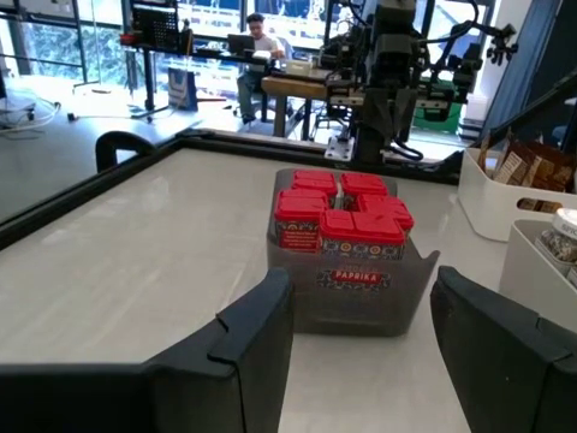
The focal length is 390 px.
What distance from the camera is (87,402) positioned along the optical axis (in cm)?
3.8

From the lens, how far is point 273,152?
72.2cm

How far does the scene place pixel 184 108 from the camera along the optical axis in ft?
11.79

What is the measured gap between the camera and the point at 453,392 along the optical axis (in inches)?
10.50

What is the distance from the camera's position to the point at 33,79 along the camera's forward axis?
410.9 cm

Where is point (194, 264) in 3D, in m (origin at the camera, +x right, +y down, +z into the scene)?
(-0.090, 0.046, 0.385)

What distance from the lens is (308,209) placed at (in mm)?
307

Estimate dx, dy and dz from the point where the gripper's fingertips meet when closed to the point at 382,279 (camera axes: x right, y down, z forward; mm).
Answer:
(54, 29, 192)

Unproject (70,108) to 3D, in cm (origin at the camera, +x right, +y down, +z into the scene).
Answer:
(-195.8, -97.1, 371.4)

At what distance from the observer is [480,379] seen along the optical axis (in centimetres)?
7.5

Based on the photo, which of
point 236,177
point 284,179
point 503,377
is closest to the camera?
point 503,377

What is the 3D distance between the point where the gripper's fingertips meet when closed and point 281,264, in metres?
0.19

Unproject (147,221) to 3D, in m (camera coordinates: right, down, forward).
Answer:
(-0.156, 0.006, 0.451)

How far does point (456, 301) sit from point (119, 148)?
2.143 ft

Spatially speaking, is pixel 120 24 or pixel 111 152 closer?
pixel 111 152

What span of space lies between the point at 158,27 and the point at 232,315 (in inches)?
143.69

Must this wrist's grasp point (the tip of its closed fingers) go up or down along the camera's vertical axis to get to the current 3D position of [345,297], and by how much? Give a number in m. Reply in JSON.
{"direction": "down", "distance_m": 0.045}

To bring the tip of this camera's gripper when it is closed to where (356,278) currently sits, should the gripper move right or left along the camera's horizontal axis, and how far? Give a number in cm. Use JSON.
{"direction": "right", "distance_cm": 3.3}

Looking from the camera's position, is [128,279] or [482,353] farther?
[128,279]

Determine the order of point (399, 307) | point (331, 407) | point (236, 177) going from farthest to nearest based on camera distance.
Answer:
point (236, 177)
point (399, 307)
point (331, 407)

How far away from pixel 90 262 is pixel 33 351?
4.26 inches

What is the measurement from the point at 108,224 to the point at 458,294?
1.399 ft

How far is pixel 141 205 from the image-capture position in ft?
1.59

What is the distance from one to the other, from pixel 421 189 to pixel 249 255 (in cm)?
36.0

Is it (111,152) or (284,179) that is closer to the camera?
(284,179)

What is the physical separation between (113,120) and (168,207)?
11.383 feet

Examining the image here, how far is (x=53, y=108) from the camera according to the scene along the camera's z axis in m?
3.83
